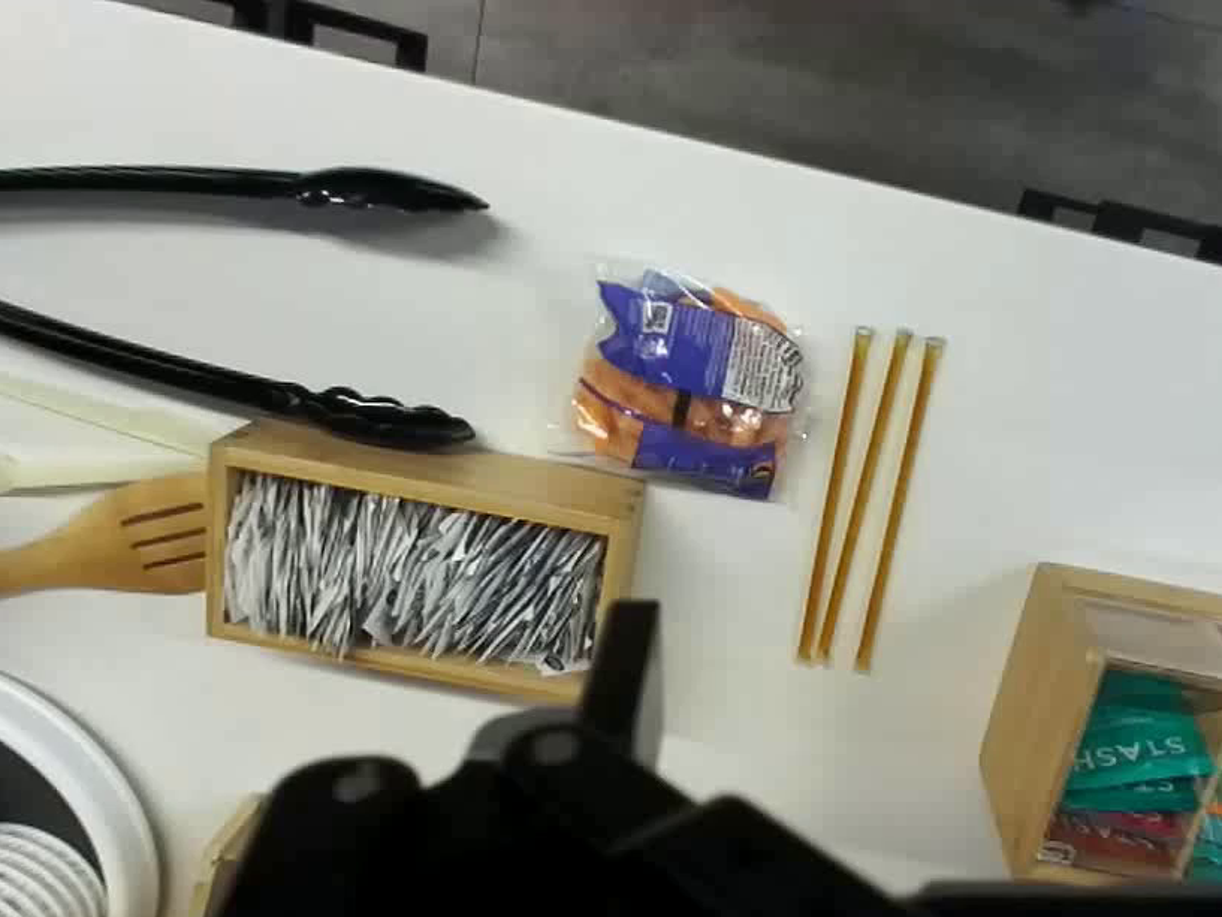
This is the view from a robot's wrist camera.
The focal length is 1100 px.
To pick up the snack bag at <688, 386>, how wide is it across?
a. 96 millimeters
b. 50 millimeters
a
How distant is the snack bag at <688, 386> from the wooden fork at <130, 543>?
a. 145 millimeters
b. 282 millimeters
b
